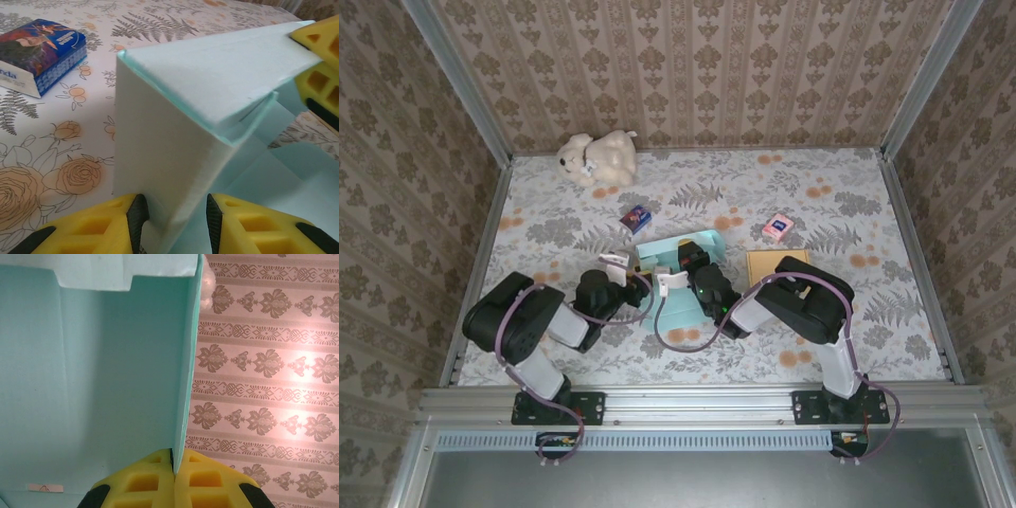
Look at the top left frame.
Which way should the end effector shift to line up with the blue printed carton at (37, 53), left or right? left
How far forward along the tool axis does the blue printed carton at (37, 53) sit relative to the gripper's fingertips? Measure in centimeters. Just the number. 9.9
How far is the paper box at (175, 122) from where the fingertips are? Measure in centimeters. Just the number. 5.2
